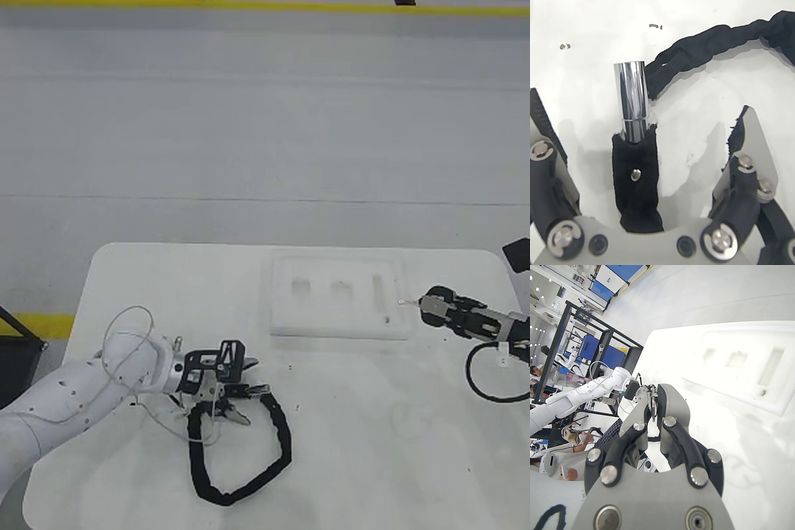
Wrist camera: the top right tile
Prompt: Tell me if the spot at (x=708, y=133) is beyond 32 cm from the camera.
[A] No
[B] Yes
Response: [A] No

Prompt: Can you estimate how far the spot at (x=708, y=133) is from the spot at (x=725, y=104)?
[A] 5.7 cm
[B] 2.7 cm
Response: [B] 2.7 cm

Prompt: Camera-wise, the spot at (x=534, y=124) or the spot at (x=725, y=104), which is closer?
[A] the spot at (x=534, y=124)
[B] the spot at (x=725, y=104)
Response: [A] the spot at (x=534, y=124)

